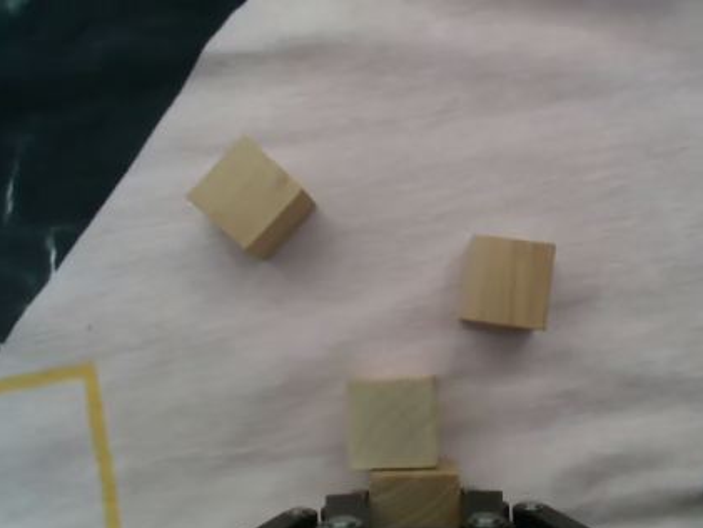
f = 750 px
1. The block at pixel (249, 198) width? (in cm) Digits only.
3.6
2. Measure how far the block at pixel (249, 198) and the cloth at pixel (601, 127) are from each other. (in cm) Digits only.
13.6
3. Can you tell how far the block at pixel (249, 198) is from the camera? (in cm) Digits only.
26.4
